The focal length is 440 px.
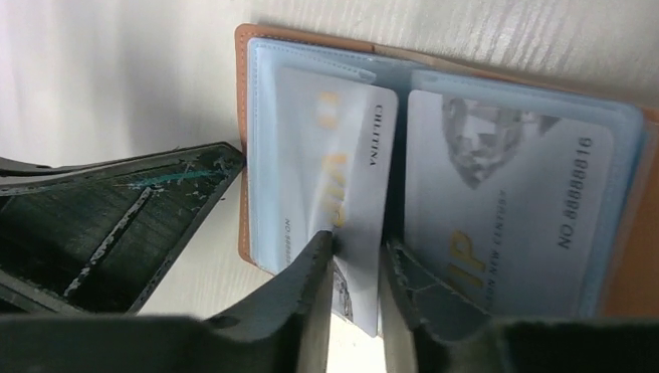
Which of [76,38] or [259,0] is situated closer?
[259,0]

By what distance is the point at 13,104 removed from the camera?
334mm

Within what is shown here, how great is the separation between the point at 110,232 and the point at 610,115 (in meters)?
0.167

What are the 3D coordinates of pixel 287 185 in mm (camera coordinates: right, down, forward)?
(-15, 0, 162)

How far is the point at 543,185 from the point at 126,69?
0.211 m

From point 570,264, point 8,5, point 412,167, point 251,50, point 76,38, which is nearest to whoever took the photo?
point 570,264

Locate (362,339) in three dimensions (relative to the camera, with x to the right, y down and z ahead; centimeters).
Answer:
(1.3, 6.1, 17.4)

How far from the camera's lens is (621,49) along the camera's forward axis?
3.86 inches

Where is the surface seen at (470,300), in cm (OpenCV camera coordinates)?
(2.8, 2.3, 8.5)

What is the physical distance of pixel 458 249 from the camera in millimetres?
125

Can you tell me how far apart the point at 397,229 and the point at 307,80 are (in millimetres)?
57

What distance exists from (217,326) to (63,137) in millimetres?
275

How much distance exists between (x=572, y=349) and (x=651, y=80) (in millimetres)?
93

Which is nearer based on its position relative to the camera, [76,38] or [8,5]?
[76,38]

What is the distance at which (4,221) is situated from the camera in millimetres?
159

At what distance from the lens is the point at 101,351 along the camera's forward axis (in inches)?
1.34

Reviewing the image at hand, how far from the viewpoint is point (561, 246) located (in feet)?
0.344

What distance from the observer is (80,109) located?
0.891 ft

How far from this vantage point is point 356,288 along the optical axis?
0.151 m

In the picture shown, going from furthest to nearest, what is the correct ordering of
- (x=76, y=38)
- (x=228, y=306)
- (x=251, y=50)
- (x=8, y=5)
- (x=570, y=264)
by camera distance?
(x=8, y=5)
(x=76, y=38)
(x=251, y=50)
(x=570, y=264)
(x=228, y=306)

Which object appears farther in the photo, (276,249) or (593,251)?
(276,249)

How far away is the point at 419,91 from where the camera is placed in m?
0.120
